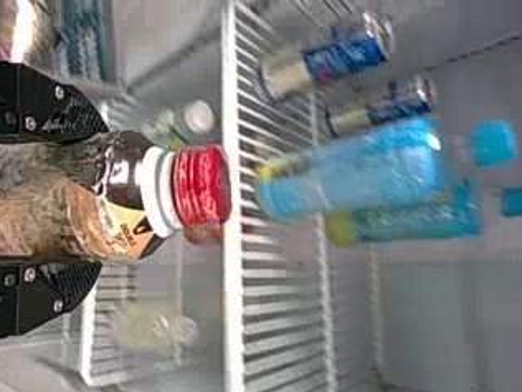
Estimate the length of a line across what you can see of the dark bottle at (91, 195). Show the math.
Real size ≈ 5.3 cm
Opposite edges: (85, 139), (98, 259)
Apparent size = √((98 - 85)² + (259 - 139)²) = 121 px
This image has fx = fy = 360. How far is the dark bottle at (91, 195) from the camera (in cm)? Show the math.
Distance from the camera = focal length × real size / apparent size = 360 × 5.3 / 121 = 15.8 cm
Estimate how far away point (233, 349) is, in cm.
31.5
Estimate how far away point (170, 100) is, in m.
0.62
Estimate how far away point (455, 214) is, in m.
0.36
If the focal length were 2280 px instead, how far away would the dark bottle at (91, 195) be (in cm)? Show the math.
Distance from the camera = focal length × real size / apparent size = 2280 × 5.3 / 121 = 99.9 cm
